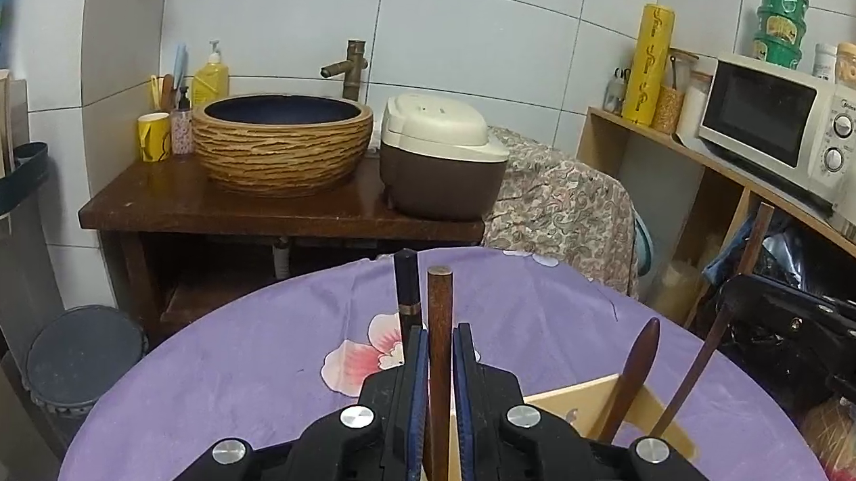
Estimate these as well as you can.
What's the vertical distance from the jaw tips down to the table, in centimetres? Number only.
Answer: 21.9
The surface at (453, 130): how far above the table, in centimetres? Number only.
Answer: 14.0
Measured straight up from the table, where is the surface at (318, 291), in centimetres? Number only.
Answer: 0.0
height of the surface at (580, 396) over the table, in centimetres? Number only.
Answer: 14.6
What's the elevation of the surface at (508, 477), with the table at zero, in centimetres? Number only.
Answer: 24.5
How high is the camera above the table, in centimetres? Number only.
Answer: 31.2
